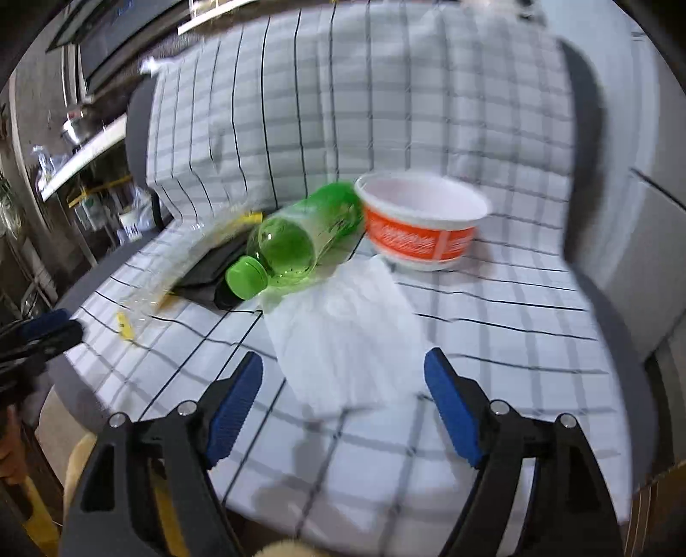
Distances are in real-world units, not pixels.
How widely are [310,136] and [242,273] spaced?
0.22 metres

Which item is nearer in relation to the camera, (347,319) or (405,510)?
(405,510)

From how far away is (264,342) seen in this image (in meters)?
0.20

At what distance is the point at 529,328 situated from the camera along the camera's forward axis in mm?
192

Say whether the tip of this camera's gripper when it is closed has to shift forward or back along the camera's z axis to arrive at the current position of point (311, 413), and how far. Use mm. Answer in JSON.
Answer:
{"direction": "forward", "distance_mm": 28}

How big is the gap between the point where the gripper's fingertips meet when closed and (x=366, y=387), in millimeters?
53

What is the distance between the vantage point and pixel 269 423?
150 millimetres

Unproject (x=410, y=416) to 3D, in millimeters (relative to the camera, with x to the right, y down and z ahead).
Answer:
(44, 81, 151)

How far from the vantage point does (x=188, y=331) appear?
8.28 inches

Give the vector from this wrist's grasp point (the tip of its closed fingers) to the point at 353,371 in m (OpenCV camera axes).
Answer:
(0.007, 0.022, 0.051)

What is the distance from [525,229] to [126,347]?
49.5 centimetres

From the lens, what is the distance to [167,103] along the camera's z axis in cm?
29.3

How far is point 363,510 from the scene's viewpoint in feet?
0.35

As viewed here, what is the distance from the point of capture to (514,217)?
282 mm

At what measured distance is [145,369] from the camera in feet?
0.57

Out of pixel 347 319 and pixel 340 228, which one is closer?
pixel 347 319

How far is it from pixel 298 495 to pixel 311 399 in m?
0.07

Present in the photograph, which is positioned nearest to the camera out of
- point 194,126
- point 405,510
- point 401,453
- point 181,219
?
point 405,510

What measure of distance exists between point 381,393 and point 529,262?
25.3 cm

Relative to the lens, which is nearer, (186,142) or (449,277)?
(449,277)

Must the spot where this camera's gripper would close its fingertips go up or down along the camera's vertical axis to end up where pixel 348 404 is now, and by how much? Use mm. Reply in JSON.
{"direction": "down", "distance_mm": 39}

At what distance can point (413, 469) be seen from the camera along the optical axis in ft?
0.41

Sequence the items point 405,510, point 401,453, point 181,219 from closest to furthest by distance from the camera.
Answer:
point 405,510, point 401,453, point 181,219

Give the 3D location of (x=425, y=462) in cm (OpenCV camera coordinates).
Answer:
(4.9, 10.3, 12.7)

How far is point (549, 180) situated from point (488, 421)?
1.082 feet

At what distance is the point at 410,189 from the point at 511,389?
24.9 cm

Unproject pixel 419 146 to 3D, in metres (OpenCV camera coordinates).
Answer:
(0.094, -0.173, 0.278)
